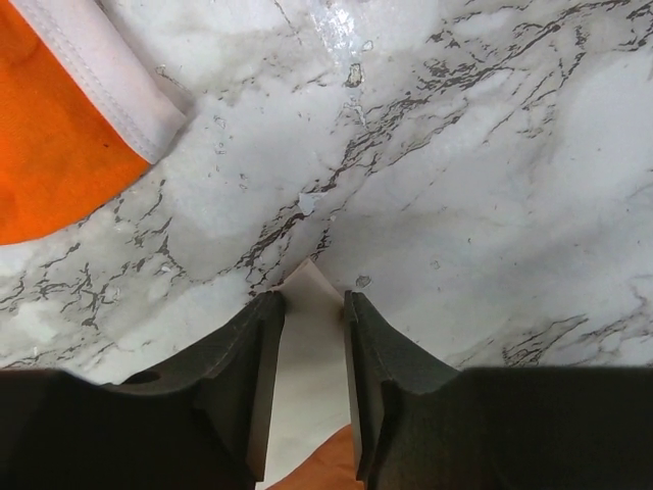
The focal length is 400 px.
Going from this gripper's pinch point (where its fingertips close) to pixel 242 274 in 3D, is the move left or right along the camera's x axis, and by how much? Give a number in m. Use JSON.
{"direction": "left", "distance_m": 0.026}

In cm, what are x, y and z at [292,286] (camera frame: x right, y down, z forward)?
(-1.4, 1.4, 15.1)

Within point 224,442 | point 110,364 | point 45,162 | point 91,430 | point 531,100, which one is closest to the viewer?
point 91,430

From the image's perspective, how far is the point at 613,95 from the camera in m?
0.138

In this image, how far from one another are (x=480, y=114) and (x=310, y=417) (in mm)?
139

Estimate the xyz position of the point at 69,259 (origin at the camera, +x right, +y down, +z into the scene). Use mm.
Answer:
(-91, 3, 138)

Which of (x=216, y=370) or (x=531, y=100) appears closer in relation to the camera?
(x=216, y=370)

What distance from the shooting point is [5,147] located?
11.2cm

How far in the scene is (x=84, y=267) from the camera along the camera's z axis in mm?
140

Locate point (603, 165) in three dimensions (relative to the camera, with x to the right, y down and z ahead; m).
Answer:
(0.102, -0.031, 0.147)

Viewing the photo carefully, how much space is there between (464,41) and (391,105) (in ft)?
0.099

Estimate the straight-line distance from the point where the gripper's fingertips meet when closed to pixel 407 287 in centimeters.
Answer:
3.8

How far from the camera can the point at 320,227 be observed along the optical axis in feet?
0.472

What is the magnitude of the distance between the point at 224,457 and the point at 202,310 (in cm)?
8.8

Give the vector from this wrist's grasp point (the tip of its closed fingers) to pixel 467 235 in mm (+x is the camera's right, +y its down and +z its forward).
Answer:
(59, -24, 2)

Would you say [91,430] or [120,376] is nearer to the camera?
[91,430]

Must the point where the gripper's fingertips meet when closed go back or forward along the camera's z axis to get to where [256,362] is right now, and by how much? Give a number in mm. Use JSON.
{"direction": "back", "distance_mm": 52}

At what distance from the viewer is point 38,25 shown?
0.103 meters

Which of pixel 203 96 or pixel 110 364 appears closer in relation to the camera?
pixel 203 96

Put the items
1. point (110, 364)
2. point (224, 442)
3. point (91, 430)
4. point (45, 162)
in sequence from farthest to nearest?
point (110, 364), point (45, 162), point (224, 442), point (91, 430)

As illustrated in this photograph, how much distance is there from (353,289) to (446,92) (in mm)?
77

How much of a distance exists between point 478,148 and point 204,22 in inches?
3.82

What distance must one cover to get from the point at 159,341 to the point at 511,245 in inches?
5.58

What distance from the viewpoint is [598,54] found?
132mm

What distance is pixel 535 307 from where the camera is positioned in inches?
6.59

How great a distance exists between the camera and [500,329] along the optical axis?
16.9 centimetres

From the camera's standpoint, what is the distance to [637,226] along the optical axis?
0.519ft
